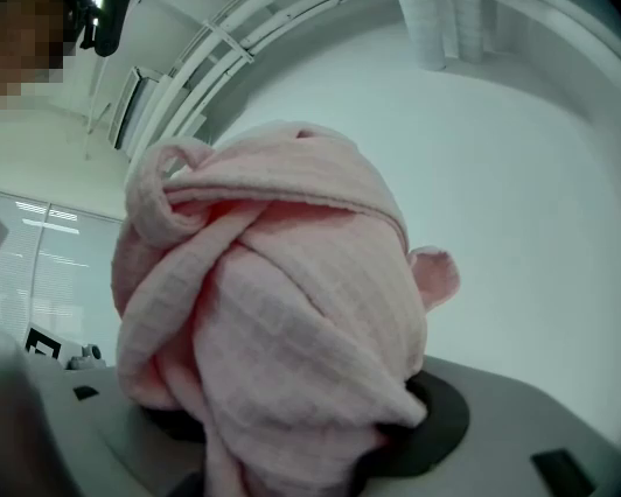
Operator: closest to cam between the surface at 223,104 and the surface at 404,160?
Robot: surface at 404,160
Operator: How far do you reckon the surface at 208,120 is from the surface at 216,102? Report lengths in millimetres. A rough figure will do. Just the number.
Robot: 263
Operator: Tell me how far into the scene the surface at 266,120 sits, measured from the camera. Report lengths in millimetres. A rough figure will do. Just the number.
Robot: 909
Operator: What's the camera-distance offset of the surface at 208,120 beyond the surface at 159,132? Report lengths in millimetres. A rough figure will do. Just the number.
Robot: 320
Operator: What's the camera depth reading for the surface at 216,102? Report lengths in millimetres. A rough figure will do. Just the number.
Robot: 1274
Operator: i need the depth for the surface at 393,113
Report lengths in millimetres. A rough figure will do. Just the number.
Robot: 520
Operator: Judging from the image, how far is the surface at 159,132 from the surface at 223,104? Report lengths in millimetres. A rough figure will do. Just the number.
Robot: 668
